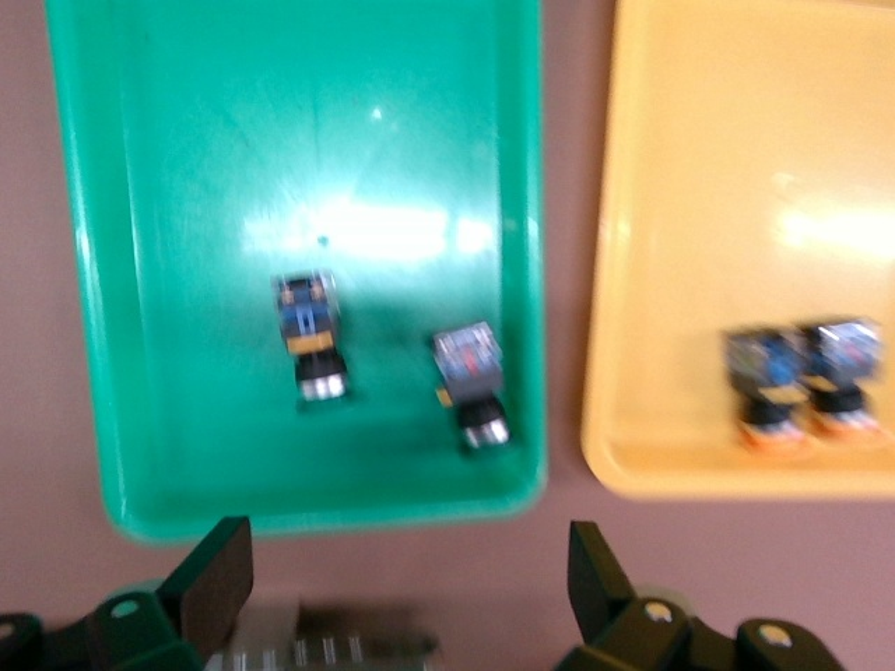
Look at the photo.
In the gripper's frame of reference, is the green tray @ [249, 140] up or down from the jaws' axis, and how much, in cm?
Up 15.5 cm

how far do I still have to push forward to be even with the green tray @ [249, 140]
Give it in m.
Approximately 0.163 m

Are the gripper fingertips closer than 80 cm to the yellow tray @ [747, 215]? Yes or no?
Yes

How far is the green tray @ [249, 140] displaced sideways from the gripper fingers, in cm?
Left 10.3 cm

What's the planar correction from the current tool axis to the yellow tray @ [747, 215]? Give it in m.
Right 0.203 m; up 0.116 m

